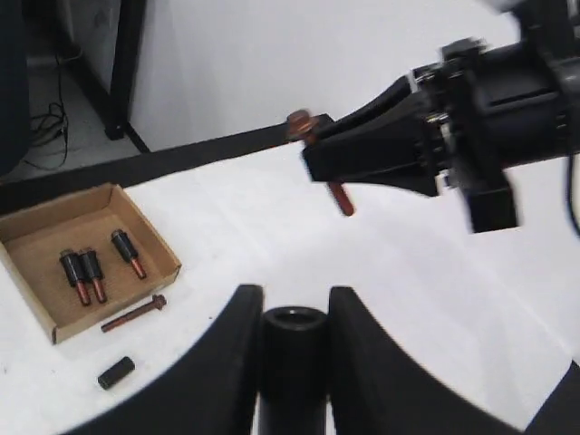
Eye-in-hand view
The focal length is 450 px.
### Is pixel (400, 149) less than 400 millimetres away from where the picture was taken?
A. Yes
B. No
A

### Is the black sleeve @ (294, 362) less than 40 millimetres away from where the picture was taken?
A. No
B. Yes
A

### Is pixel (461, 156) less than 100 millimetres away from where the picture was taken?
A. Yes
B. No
B

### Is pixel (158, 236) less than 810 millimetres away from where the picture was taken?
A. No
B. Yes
B

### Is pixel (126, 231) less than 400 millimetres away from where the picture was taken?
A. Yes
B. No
B

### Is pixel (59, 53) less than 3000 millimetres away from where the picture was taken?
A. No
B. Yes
B

